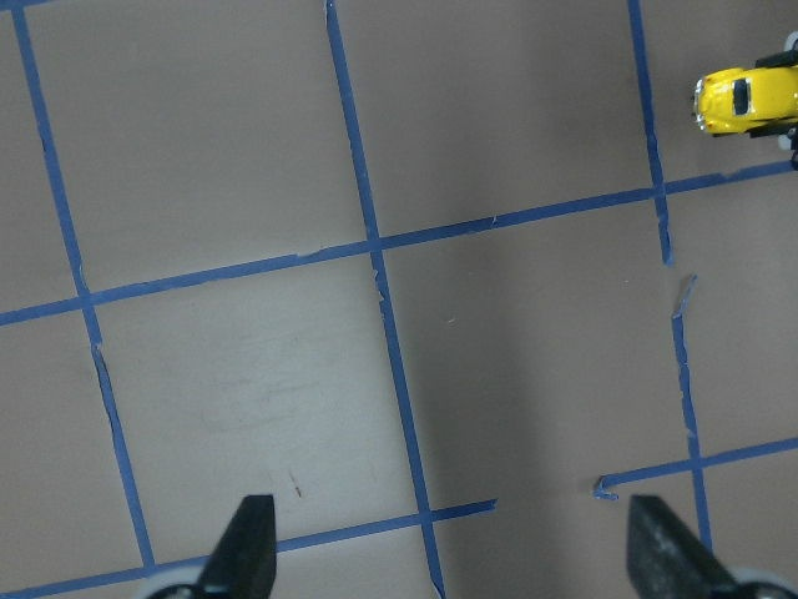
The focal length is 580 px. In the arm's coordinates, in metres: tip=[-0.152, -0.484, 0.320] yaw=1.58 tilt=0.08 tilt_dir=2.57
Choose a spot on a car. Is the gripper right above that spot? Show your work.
Car: pixel (736, 100)
Going straight down, the gripper lands at: (404, 350)
Gap right in the image ~ 0.236 m
Gap up in the image ~ 0.181 m
Image right, in the arm's axes = (cos(yaw), sin(yaw)) = (cos(1.58), sin(1.58)) = (-0.009, 1.000)
Image up, in the arm's axes = (-sin(yaw), cos(yaw)) = (-1.000, -0.009)
Move = gap right * image right + gap up * image up = 0.236 * (-0.009, 1.000) + 0.181 * (-1.000, -0.009) = (-0.183, 0.234) m
Goal = tip + move = (-0.152, -0.484) + (-0.183, 0.234) = (-0.335, -0.250) m
Distance to move = sqrt((-0.183)**2 + 0.234**2) = 0.297 m
Lined up (within 0.02 m)? 0.297 >= 0.02, so no
